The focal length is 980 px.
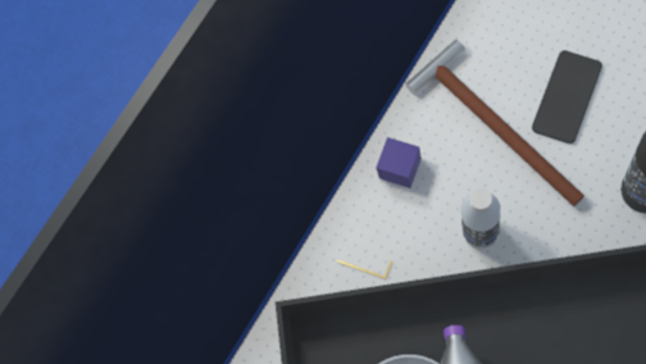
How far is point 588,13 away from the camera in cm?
157.8

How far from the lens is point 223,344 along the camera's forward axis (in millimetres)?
2045

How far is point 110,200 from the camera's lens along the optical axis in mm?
1335

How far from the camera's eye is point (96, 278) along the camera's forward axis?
1.41 metres

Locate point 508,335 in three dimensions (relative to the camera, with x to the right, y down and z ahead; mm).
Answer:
(275, 228, 1430)

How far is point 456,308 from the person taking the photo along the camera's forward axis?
145.5 centimetres

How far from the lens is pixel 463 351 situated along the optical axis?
1.34 meters

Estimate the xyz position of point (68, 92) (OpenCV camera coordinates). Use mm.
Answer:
(-601, -210, 2377)

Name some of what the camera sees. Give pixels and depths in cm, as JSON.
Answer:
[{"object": "bottle", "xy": [481, 218], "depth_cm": 135.6}, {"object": "phone", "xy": [567, 96], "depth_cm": 153.0}, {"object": "hammer", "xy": [490, 118], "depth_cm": 152.0}]

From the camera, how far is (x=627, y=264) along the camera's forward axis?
1.44m

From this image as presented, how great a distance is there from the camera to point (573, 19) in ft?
5.18
